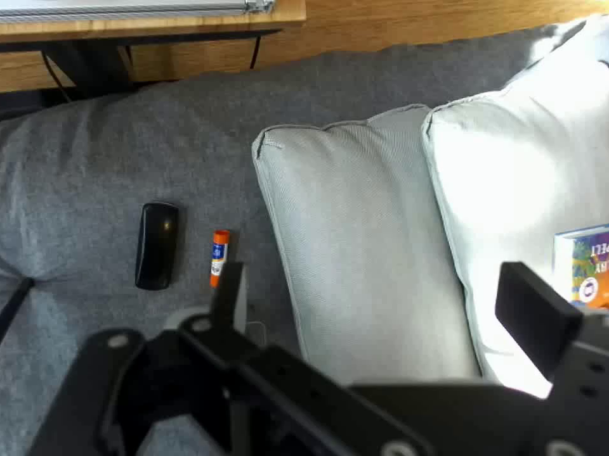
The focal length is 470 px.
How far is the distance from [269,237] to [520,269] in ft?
2.296

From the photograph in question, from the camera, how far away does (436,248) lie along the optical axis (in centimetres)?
75.6

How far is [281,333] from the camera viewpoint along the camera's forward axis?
2.830 feet

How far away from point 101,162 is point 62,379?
1.293 feet

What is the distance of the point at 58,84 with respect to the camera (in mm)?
1092

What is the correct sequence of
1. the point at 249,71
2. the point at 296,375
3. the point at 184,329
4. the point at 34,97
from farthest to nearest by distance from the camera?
the point at 34,97, the point at 249,71, the point at 184,329, the point at 296,375

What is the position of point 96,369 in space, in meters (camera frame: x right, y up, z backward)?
(-0.044, -0.030, -0.096)

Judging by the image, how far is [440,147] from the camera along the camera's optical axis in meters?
0.714

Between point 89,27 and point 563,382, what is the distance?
0.604 m

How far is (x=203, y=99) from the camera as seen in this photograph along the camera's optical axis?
0.834 meters

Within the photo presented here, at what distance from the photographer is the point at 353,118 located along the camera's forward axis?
2.767ft

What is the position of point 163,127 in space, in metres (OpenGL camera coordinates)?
(-0.249, 0.178, -0.813)

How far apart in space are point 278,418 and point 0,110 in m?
1.167

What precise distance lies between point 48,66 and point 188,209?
2.121ft

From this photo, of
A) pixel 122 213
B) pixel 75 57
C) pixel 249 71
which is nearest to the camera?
pixel 75 57

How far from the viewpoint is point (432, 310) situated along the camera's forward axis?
749 millimetres

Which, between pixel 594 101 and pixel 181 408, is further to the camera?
pixel 594 101

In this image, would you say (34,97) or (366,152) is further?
(34,97)

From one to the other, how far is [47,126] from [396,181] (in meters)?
0.617

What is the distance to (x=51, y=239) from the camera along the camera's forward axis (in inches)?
30.35

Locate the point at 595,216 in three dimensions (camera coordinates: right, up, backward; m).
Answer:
(0.442, 0.018, -0.729)

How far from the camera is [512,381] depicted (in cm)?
77.6

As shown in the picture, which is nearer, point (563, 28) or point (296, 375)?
point (296, 375)
